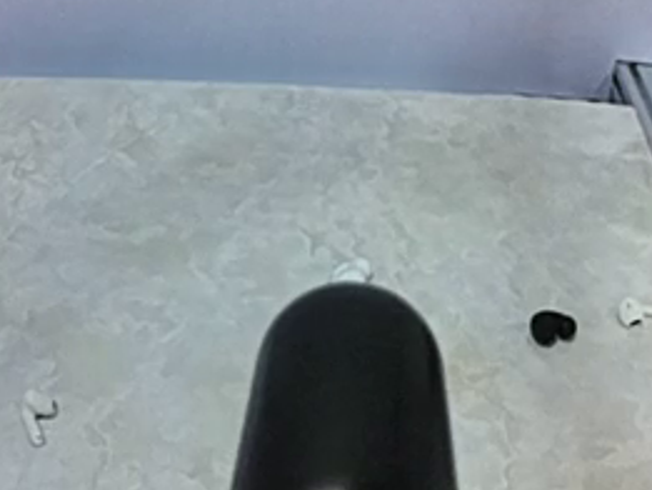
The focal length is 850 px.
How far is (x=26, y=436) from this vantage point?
1.374 ft

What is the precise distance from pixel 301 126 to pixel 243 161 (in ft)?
0.20

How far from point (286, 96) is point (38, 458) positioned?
1.225 feet

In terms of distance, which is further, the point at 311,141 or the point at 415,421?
the point at 311,141

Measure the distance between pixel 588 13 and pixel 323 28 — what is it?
0.23 metres

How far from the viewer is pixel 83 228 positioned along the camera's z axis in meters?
0.55

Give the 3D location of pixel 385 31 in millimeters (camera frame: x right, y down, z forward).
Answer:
(53, -187, 729)

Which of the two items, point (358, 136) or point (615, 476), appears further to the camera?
point (358, 136)

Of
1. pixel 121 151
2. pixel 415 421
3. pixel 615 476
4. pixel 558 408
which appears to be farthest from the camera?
pixel 121 151

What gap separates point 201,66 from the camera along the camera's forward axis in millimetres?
765

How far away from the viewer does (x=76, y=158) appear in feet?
2.01

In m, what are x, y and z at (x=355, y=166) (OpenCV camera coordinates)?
(0.021, -0.056, 0.605)

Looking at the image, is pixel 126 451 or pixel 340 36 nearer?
pixel 126 451

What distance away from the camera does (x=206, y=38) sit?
746 millimetres

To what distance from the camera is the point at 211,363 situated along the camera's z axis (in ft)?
1.52

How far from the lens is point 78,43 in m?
0.76

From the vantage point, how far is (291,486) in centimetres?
7.7

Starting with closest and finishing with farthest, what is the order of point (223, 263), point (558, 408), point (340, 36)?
1. point (558, 408)
2. point (223, 263)
3. point (340, 36)

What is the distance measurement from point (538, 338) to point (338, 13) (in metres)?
0.37

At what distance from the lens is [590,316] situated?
1.614 feet

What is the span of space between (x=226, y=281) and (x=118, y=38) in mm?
344

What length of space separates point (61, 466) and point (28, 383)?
61mm

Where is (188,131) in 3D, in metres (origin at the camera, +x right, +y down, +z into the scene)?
(-0.105, -0.086, 0.638)
